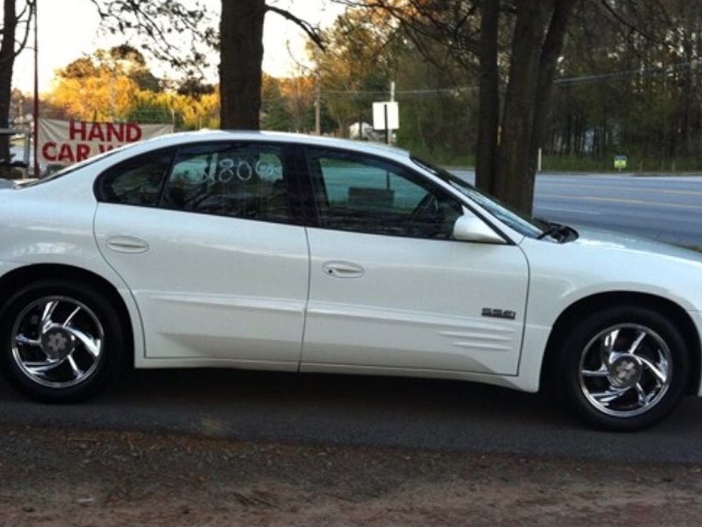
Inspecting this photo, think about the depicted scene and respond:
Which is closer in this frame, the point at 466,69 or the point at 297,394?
the point at 297,394

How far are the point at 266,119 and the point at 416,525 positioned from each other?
42.1 metres

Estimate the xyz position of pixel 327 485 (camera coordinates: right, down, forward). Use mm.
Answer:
(-110, 1026, 4352)

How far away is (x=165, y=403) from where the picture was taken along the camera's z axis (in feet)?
17.9

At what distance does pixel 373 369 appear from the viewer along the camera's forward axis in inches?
210

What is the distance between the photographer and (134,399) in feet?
18.1

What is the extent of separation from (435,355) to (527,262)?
71 cm

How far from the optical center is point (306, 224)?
5.30 metres

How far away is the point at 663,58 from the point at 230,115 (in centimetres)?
898

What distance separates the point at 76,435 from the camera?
486 centimetres

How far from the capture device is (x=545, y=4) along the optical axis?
10762 mm

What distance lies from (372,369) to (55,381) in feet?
5.90

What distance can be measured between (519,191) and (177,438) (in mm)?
7348

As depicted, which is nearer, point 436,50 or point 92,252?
point 92,252

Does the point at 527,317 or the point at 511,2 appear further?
the point at 511,2

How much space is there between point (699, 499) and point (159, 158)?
3.35 meters

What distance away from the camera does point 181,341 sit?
5.28m

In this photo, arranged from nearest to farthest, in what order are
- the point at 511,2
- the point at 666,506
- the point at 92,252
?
the point at 666,506
the point at 92,252
the point at 511,2

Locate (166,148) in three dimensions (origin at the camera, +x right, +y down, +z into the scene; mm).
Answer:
(-1067, -662, 5433)

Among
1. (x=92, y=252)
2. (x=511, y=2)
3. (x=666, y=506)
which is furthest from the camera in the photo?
(x=511, y=2)

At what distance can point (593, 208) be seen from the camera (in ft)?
86.2

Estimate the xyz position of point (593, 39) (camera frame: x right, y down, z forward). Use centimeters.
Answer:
(343, -318, 1369)

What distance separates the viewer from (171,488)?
4213mm
